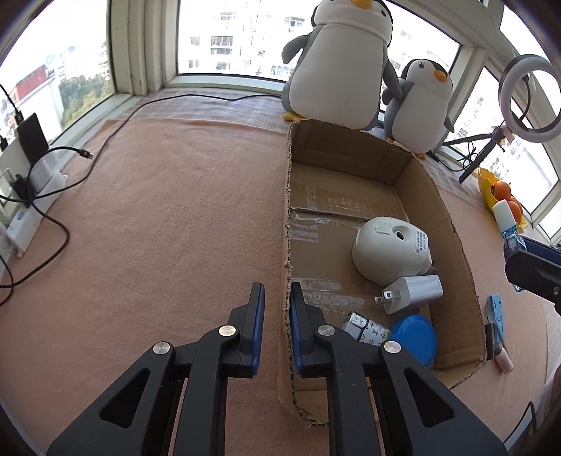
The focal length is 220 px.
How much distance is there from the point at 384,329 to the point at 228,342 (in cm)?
13.0

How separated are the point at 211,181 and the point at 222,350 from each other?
19.2cm

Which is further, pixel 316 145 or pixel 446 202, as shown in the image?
pixel 446 202

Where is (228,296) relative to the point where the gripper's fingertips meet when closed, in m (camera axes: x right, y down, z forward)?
(-0.037, 0.013, 0.028)

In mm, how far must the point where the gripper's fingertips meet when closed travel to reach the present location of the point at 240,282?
47

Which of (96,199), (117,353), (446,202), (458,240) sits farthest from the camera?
(446,202)

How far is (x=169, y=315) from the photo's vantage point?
0.463 feet

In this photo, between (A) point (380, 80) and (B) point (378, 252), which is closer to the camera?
(B) point (378, 252)

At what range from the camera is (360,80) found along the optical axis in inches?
10.41

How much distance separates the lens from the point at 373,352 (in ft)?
0.222

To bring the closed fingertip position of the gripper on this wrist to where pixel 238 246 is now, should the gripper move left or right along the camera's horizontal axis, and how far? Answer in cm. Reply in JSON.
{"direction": "left", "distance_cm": 3.3}

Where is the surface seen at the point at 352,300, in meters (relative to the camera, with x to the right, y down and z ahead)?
(0.063, 0.056, 0.166)

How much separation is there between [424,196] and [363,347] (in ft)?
0.703

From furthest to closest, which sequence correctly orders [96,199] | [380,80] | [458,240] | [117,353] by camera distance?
[380,80]
[96,199]
[458,240]
[117,353]

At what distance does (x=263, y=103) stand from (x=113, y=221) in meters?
0.343

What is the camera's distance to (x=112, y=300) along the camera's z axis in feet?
0.443

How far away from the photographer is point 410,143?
1.133 feet

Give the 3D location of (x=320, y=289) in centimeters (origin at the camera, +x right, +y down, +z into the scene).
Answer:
(3.5, 4.5, 16.9)

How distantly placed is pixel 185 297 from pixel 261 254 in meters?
0.073

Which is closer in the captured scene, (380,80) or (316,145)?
(316,145)

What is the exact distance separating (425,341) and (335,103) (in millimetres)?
343

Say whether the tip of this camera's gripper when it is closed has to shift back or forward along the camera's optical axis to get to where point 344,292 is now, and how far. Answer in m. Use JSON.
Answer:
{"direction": "forward", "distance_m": 0.039}

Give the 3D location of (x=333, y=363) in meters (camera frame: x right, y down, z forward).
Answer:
(0.019, 0.044, 0.062)

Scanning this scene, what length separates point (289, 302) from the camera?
102 millimetres

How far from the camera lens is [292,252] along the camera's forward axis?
0.606 feet

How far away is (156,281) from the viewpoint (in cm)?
15.4

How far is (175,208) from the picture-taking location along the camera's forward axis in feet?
0.646
